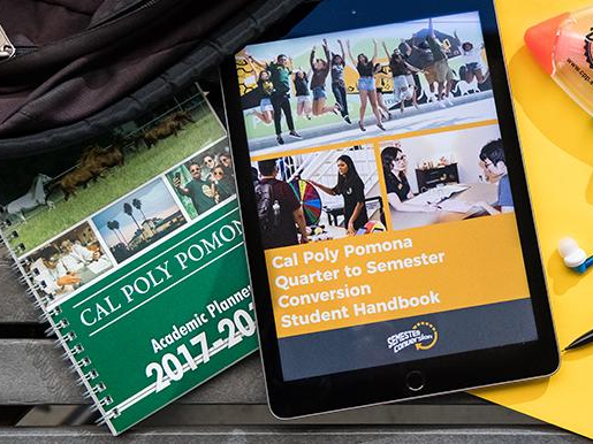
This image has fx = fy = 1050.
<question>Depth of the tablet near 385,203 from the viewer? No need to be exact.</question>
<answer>approx. 635 mm</answer>
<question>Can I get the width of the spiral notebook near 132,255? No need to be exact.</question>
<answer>approx. 135 mm</answer>
